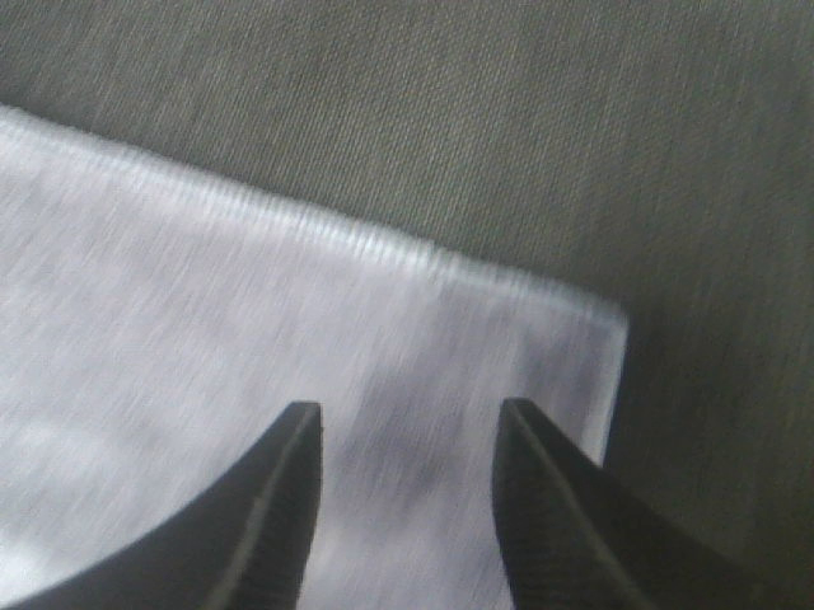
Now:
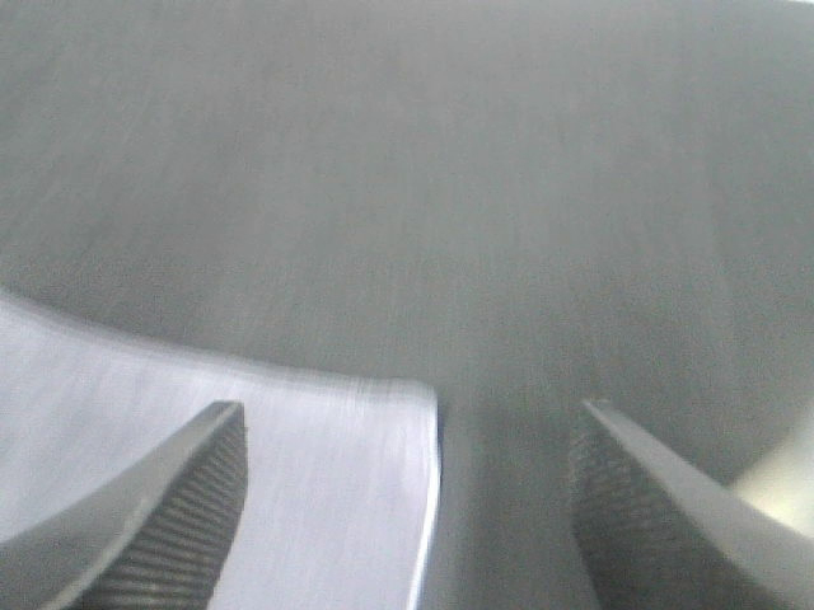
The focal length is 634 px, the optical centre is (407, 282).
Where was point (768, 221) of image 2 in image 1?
out of view
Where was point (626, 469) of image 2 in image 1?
on the gripper
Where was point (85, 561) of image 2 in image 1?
on the gripper
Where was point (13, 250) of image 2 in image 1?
out of view
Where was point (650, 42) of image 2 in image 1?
out of view
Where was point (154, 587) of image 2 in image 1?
on the gripper
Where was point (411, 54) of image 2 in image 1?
out of view
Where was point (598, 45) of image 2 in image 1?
out of view
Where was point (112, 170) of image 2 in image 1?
out of view
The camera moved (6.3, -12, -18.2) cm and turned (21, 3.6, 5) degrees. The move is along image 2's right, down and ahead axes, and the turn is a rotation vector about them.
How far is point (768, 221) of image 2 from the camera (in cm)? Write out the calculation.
Match in image 1: out of view, so can't triangulate
Depth ≈ 45.7 cm
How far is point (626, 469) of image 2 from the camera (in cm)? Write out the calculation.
Match in image 1: it moves with the camera, so can't triangulate
Depth ≈ 9.5 cm
